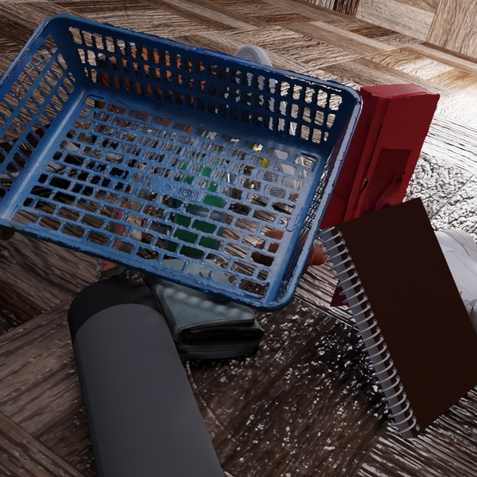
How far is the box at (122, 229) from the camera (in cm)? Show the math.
Edges: (127, 200), (104, 278)
Physical size parallel to the image plane ≈ 9.8 cm
Size in pixels = √((127 − 104)² + (278 − 200)²) = 81 px
Focal length ≈ 610 px
Depth = focal length × physical size ÷ size in pixels = 610 × 9.8 ÷ 81 = 73.8 cm
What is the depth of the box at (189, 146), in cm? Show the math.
Edges: (88, 141), (286, 152)
Physical size parallel to the image plane ≈ 27.3 cm
Size in pixels = √((286 − 88)² + (152 − 141)²) = 198 px
Depth = focal length × physical size ÷ size in pixels = 610 × 27.3 ÷ 198 = 84.1 cm
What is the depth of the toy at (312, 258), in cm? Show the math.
Edges: (255, 244), (324, 263)
Physical size parallel to the image plane ≈ 9.0 cm
Size in pixels = √((324 − 255)² + (263 − 244)²) = 72 px
Depth = focal length × physical size ÷ size in pixels = 610 × 9.0 ÷ 72 = 76.2 cm
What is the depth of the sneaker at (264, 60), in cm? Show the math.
Edges: (246, 44), (303, 163)
Physical size parallel to the image plane ≈ 20.1 cm
Size in pixels = √((303 − 246)² + (163 − 44)²) = 132 px
Depth = focal length × physical size ÷ size in pixels = 610 × 20.1 ÷ 132 = 92.9 cm
